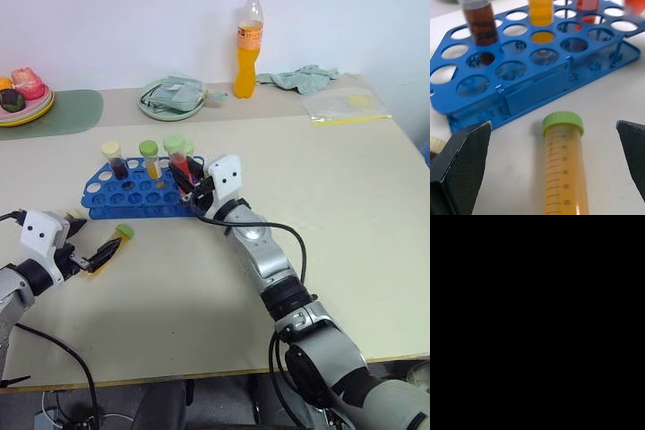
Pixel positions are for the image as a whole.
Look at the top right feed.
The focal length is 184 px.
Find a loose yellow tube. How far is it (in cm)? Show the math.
Position in the image: (565, 170)
Opposite edges: (545, 166), (583, 165)
Apparent span = sqrt((583 - 545)^2 + (166 - 165)^2) = 38 px
Real span: about 2.7 cm
Distance from the camera = focal length * real span / apparent span = 184 * 2.7 / 38 = 13.1 cm
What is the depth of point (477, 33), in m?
0.185
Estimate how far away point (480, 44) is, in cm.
19.3
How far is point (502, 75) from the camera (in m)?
0.179
